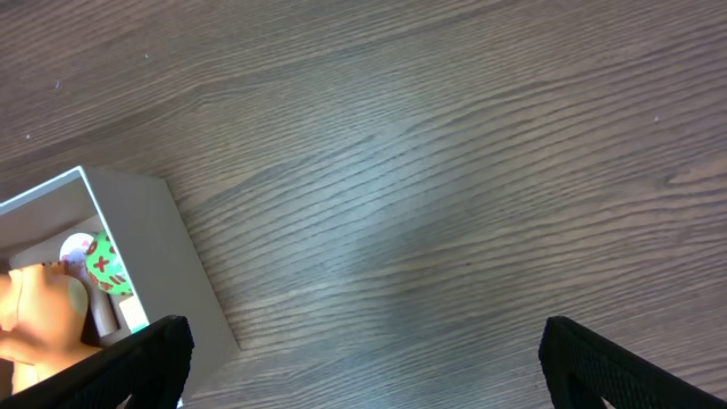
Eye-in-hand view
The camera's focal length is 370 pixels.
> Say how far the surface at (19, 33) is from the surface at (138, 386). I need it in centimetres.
Roughly 48.7 cm in a straight line.
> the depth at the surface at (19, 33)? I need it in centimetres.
38.3 cm.
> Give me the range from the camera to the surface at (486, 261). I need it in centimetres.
Roughly 34.1 cm from the viewpoint.
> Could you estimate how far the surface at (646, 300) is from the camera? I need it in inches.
13.0 in or so.
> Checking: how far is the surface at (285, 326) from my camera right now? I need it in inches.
13.9 in or so.
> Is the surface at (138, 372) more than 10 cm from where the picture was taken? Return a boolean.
false
